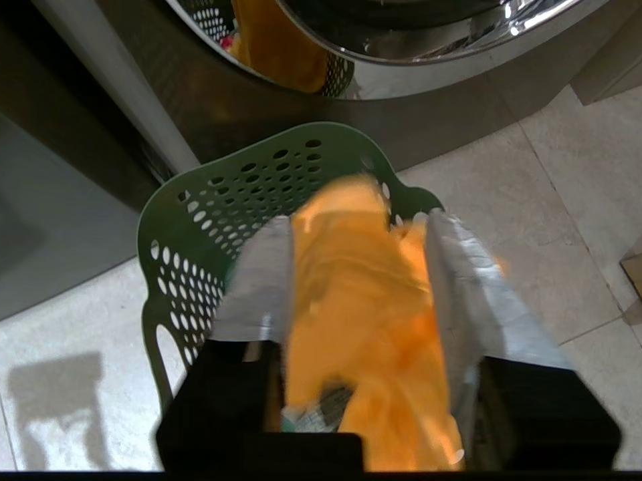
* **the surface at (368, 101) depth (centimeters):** 48
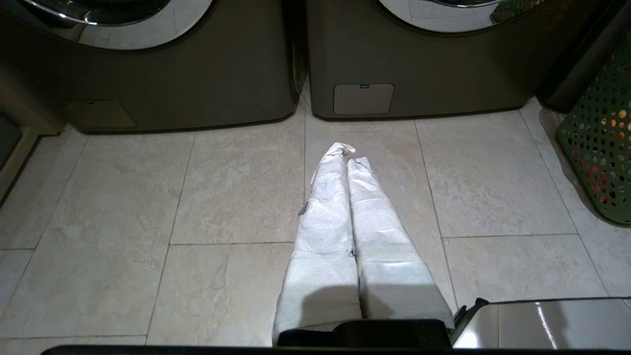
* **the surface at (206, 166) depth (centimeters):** 91
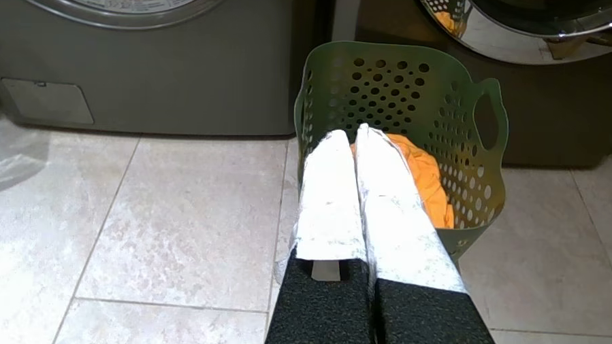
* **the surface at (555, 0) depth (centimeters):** 71
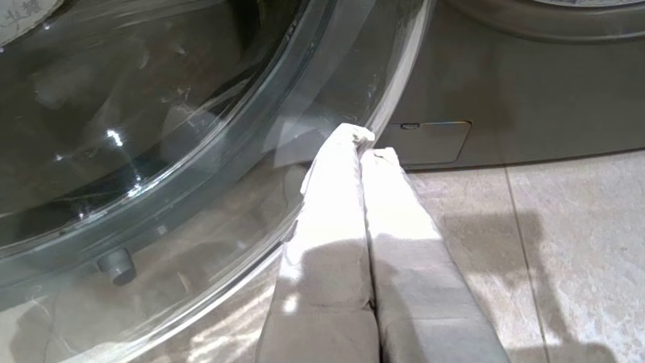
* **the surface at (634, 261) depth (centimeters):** 74
